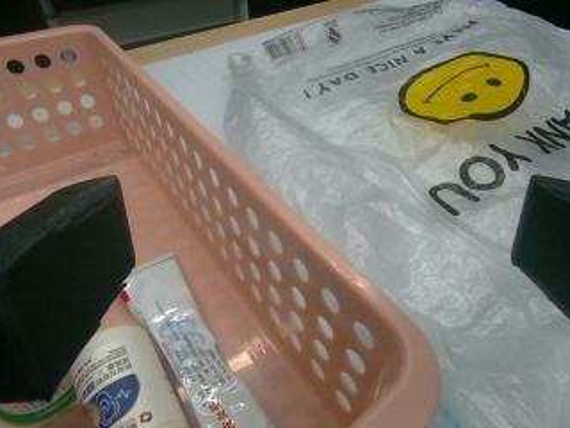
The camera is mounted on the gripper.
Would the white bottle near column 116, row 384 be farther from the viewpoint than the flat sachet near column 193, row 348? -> Nope.
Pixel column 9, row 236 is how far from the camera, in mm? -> It's about 60 mm away.
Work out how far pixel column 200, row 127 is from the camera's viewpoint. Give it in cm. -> That's 17 cm.
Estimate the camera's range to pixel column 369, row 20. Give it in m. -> That's 0.38 m.
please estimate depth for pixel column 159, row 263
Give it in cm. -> That's 21 cm.
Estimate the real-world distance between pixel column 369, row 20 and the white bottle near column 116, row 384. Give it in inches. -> It's about 15 in.
